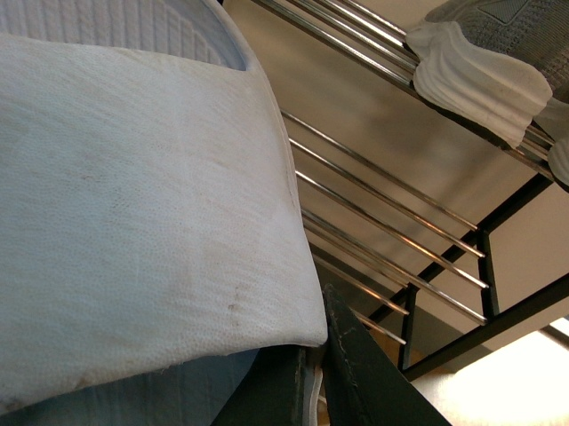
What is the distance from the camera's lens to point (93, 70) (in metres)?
0.07

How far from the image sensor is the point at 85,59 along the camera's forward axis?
0.225 feet

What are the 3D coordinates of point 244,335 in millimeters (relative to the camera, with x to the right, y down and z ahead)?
(-7, 21, 63)

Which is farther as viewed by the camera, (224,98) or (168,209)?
(224,98)

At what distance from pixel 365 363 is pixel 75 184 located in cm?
6.2

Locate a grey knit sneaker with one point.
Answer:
(480, 74)

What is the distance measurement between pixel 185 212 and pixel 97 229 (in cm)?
1.5

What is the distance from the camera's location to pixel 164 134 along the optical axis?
6.8cm

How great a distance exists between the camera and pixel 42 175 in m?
0.06

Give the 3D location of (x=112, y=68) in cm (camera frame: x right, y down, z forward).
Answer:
(-3.4, -3.0, 7.0)

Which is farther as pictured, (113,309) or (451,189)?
(451,189)

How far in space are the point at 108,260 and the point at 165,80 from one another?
4.0 centimetres

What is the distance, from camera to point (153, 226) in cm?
6.0

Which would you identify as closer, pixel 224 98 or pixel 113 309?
pixel 113 309

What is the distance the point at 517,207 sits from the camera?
48.5cm

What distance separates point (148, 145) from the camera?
2.60 inches

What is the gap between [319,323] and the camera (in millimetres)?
73

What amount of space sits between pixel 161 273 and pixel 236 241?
0.048ft
